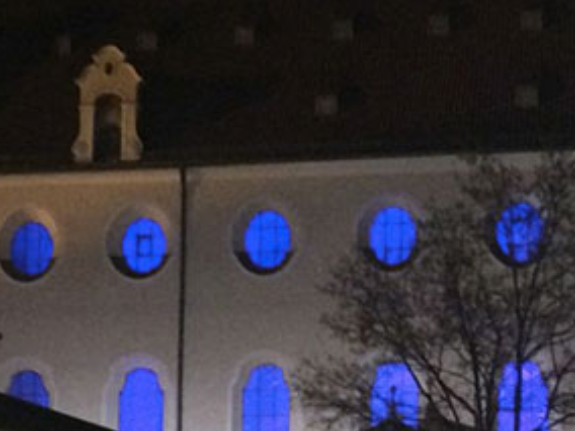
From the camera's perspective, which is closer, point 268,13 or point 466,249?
point 466,249

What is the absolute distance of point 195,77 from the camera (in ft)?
171

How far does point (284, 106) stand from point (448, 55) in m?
4.28

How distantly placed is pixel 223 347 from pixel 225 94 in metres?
6.84

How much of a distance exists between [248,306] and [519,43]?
372 inches

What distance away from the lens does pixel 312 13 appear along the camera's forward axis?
53.2 m

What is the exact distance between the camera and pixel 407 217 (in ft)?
159

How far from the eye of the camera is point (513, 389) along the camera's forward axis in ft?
149

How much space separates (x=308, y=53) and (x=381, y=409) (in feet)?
36.0

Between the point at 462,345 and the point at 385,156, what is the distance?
25.5 ft

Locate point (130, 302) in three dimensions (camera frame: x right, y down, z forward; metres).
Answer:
(-3.79, 2.10, 49.32)

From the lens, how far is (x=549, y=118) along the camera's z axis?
1904 inches

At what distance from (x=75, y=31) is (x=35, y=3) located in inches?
79.3

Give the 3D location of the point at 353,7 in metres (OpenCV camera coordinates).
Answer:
(1.71, -5.41, 52.96)

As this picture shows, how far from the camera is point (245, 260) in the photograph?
161 ft

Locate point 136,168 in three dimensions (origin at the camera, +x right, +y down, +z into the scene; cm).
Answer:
(-369, -114, 4984)

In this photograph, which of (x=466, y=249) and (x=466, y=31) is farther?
(x=466, y=31)

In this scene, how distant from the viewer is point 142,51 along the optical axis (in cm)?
5287

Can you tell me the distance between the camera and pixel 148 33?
53.3 metres

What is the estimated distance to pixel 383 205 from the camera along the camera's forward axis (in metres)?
48.6
